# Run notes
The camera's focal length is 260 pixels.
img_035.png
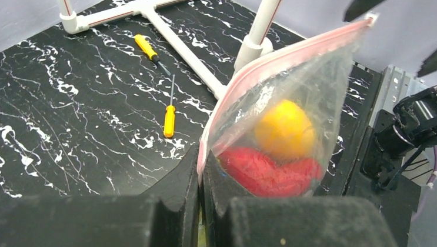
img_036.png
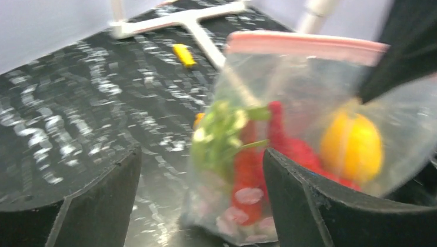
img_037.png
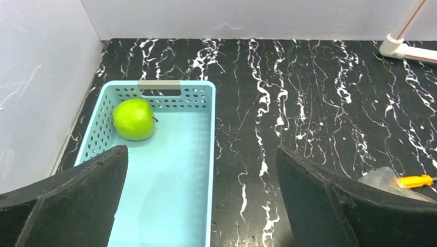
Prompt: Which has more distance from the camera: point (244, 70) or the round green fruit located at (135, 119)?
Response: point (244, 70)

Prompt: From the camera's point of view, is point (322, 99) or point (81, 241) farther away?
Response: point (322, 99)

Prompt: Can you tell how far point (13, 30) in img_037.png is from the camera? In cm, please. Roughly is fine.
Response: 39

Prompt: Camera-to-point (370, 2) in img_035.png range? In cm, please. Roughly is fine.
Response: 23

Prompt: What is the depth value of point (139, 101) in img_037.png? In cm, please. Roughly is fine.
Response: 46

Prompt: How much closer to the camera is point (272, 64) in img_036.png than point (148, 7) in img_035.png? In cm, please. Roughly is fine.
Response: 49

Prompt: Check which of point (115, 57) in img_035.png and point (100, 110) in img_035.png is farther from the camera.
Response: point (115, 57) in img_035.png

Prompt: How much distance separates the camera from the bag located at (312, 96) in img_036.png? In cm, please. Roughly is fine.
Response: 18

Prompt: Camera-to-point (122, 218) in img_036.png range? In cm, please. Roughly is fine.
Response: 12

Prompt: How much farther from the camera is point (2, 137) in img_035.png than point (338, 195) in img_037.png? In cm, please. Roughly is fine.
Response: 33

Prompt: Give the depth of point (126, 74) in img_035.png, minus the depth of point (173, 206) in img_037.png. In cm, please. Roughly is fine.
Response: 12

